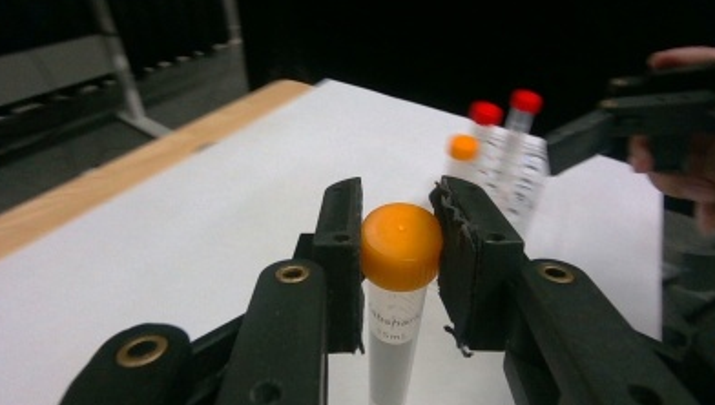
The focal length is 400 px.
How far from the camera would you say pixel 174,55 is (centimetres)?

227 cm

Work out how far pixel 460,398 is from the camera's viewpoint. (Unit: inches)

10 in

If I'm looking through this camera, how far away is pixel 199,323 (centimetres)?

30 cm

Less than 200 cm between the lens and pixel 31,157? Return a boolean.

true

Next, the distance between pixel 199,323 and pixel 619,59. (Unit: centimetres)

94 cm

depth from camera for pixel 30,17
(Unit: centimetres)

158 cm

